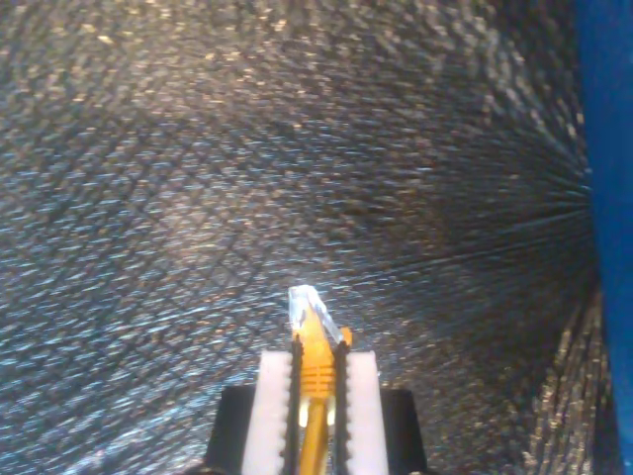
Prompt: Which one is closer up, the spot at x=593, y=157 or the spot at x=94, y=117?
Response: The spot at x=94, y=117.

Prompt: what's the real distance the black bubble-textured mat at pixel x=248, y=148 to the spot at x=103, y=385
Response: 0.129m.

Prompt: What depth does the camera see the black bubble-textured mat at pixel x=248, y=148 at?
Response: 0.297m.

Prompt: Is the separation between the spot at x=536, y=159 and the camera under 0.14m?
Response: No.

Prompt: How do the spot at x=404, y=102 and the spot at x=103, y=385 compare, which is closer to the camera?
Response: The spot at x=103, y=385.

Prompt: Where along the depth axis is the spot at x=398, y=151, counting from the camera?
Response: 0.317m.

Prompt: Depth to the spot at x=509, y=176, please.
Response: 0.335m.

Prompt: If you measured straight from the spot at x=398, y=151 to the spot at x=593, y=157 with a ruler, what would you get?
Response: 0.121m.

